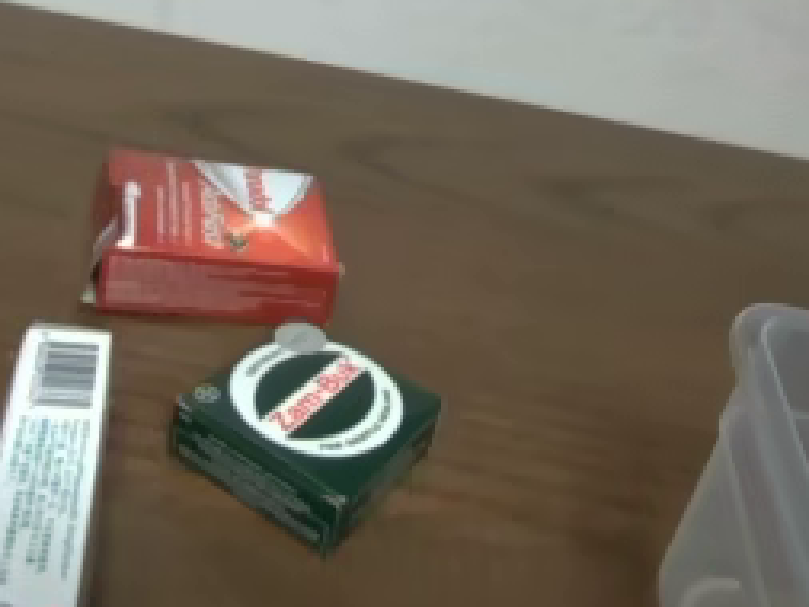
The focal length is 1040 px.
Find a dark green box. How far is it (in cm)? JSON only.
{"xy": [305, 429], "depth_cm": 31.9}
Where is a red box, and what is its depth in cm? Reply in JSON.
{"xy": [212, 231], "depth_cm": 38.5}
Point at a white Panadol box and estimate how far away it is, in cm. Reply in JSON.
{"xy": [30, 560], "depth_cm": 22.6}
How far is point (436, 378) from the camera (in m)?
0.398
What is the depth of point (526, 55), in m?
0.616
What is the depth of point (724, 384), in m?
0.439
